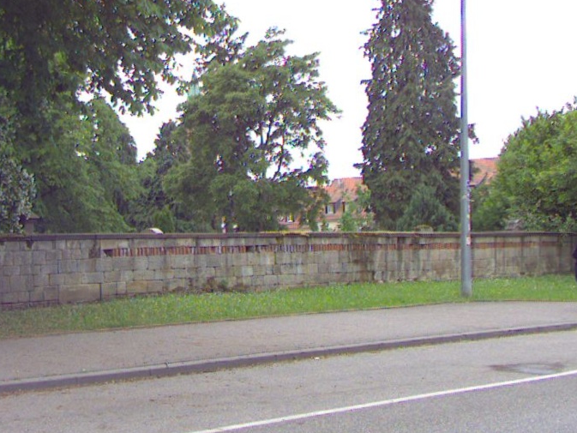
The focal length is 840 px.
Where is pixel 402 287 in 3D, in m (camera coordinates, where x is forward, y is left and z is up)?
(19.87, -2.39, -1.51)

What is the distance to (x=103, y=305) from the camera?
1444 centimetres

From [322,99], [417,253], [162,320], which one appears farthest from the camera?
[322,99]

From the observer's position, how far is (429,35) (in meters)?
60.1

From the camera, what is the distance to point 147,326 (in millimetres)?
12614

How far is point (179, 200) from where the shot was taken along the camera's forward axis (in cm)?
5911

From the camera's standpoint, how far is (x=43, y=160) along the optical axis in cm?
3791

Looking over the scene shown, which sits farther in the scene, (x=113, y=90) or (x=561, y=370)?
(x=113, y=90)

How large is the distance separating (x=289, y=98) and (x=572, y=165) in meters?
29.1

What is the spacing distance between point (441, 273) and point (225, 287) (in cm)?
878

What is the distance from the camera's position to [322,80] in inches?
2378

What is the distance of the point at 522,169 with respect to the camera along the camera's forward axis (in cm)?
3428

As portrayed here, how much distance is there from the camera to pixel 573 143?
92.5 feet

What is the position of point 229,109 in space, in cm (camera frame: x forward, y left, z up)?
(6056, 423, 730)

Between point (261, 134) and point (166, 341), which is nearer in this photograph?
point (166, 341)

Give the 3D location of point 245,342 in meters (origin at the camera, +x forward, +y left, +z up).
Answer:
(11.33, 0.58, -1.60)

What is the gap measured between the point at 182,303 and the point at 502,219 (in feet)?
63.7

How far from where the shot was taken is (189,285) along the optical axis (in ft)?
59.6

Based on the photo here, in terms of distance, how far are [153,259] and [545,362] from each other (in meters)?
8.67

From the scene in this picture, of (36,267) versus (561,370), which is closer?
(561,370)

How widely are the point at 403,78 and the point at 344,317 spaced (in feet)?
148

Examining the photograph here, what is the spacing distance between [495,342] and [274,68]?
4375cm

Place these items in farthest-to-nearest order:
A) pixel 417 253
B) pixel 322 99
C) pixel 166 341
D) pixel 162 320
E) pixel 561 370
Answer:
1. pixel 322 99
2. pixel 417 253
3. pixel 162 320
4. pixel 166 341
5. pixel 561 370
